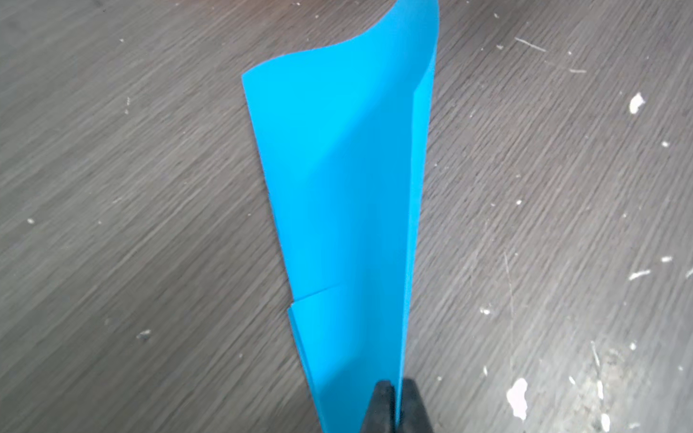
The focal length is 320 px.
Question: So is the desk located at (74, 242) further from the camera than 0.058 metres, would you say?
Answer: Yes

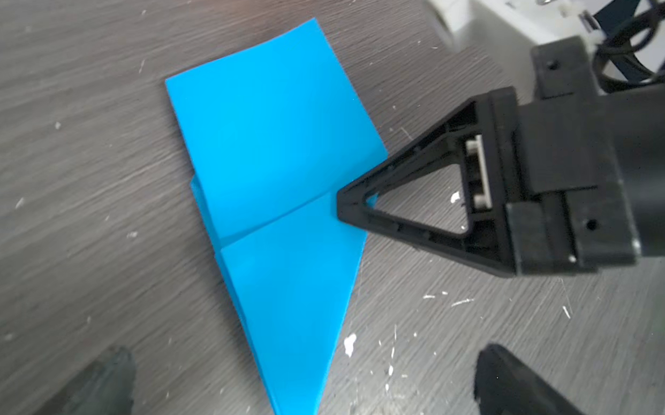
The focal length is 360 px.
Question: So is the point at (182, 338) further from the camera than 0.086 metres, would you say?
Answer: Yes

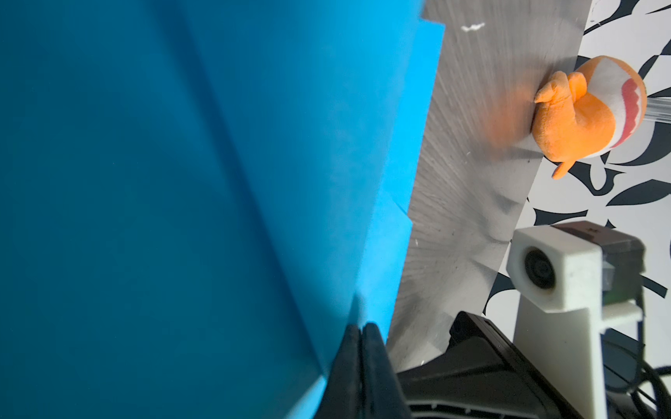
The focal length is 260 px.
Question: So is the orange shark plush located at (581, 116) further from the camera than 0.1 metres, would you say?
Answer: Yes

